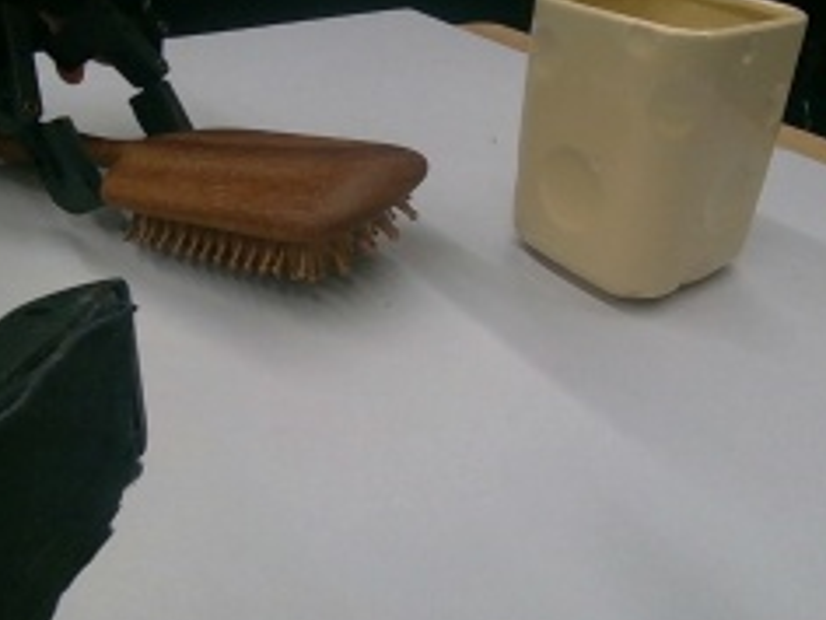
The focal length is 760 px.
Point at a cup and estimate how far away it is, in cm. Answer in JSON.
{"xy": [666, 54], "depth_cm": 24.8}
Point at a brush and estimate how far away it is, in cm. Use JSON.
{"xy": [253, 201], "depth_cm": 27.5}
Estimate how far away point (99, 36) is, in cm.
34.8
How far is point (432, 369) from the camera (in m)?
0.265
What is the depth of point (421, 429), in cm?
23.8
